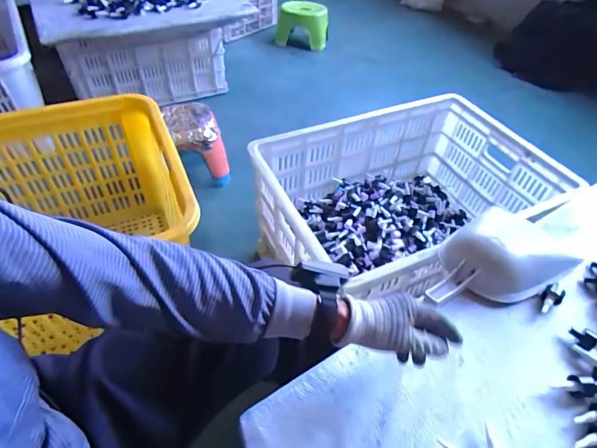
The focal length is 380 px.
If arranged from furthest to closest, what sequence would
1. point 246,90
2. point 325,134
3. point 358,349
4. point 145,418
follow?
point 246,90
point 325,134
point 358,349
point 145,418

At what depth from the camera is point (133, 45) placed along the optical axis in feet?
5.579

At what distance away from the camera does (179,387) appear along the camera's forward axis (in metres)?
0.517

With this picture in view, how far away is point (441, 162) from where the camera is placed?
4.330ft

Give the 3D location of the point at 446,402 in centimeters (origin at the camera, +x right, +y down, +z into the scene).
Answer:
(20.7, 25.0, 53.6)

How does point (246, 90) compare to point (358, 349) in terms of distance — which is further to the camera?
point (246, 90)

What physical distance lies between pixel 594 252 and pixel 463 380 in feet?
1.337

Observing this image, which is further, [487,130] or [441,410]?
[487,130]

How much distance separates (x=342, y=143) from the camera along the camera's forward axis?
1.130 m

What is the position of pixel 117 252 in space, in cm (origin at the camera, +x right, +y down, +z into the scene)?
(-17.4, 2.8, 36.9)

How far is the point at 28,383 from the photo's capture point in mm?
338

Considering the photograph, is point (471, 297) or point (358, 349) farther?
point (471, 297)

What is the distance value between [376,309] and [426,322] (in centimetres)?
6.6

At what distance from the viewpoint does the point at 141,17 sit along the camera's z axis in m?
1.511

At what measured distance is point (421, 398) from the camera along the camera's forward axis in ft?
1.762

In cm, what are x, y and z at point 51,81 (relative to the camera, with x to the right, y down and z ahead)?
(-114.7, -65.9, 177.6)

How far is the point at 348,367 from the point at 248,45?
2.338 metres

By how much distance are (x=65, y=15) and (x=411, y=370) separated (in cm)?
171.8

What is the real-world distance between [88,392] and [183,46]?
5.467 ft

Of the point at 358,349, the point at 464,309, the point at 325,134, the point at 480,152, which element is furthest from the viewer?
the point at 480,152

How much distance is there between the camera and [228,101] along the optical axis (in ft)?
6.613

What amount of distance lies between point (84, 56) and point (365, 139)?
4.253 ft

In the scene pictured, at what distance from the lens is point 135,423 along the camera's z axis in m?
0.483
